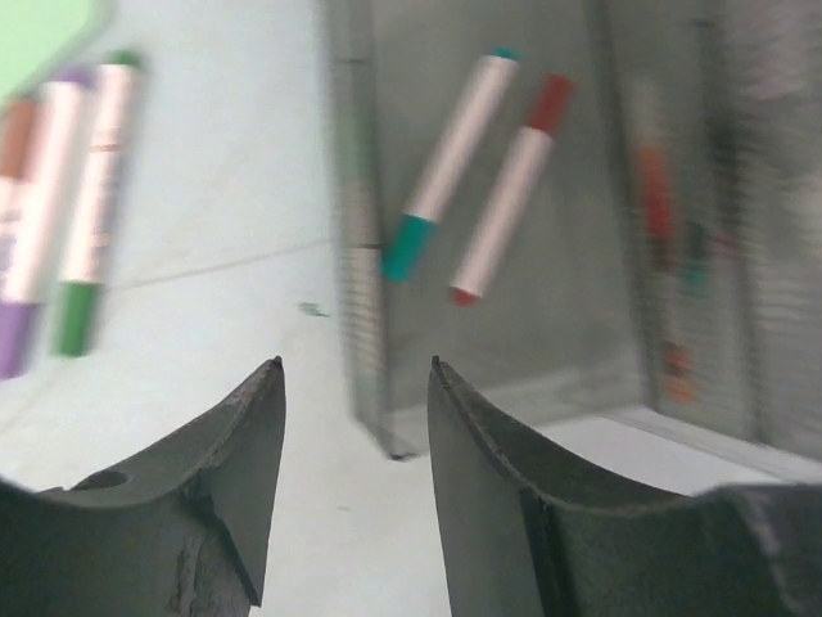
From which side of the photo should a sideways-moving cover start so that the purple marker @ 63,90 stays visible longer than the red-capped marker @ 532,144, right or left? Right.
From the camera's view, does the purple marker @ 63,90 add to the count of things on the gripper's right side? No.
